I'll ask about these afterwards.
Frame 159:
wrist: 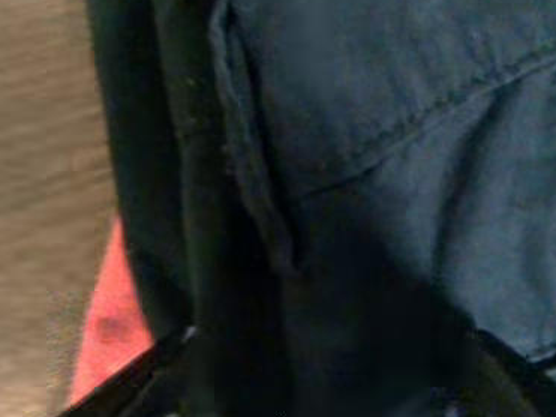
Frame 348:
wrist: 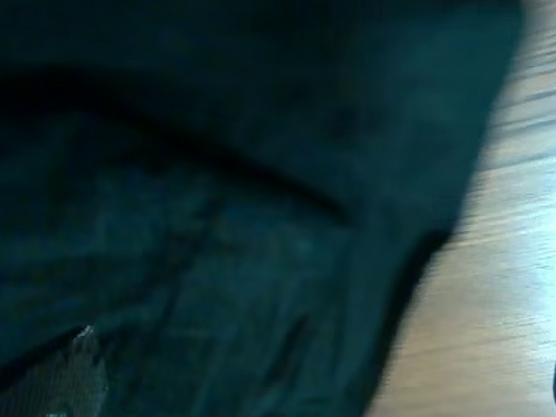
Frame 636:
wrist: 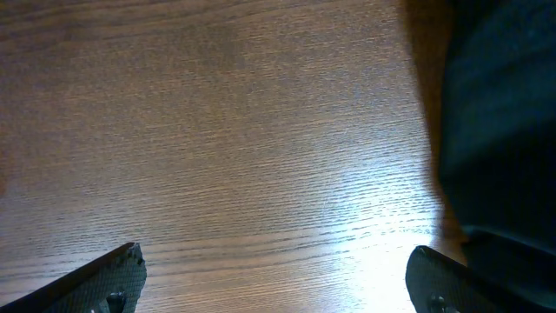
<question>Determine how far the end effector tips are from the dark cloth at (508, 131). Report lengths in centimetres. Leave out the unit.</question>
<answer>15</answer>
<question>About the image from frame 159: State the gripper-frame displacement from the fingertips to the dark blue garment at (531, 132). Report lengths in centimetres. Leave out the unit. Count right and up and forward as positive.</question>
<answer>(4, 4, 2)</answer>
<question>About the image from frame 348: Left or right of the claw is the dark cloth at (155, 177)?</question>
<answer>left</answer>
